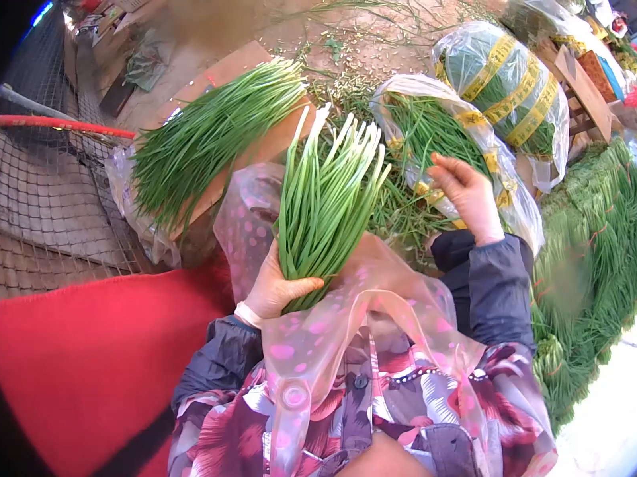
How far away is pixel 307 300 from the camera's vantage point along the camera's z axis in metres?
0.346

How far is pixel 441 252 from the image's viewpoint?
0.545 meters

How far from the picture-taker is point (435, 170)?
30.6cm

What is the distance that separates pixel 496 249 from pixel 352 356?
8.83 inches

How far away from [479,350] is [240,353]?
0.975ft

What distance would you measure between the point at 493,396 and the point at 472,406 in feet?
0.138

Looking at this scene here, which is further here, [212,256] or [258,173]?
[212,256]

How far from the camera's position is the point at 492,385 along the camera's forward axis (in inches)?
6.29

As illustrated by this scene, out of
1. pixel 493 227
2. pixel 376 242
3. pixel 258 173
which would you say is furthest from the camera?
pixel 376 242

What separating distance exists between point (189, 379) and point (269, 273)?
201 mm

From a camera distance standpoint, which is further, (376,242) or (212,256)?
(212,256)

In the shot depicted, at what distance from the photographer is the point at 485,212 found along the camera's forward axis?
0.835ft

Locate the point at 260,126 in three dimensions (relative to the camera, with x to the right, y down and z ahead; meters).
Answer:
(-0.126, -0.233, 0.468)

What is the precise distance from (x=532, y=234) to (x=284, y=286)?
58.7cm

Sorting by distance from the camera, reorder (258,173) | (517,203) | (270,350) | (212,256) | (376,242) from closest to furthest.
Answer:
(270,350) → (258,173) → (376,242) → (517,203) → (212,256)

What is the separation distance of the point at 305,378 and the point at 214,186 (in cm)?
44.9

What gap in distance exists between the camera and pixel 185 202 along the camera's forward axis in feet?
1.644

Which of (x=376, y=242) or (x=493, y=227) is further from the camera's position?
(x=376, y=242)

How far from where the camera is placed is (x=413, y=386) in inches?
6.88

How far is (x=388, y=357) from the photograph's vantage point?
20.3 cm

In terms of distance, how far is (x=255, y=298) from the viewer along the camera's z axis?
313 millimetres

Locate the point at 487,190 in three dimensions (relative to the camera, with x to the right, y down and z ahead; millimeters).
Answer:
(220, -63, 261)

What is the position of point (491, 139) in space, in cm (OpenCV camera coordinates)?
(50.0, -29.6, 54.3)
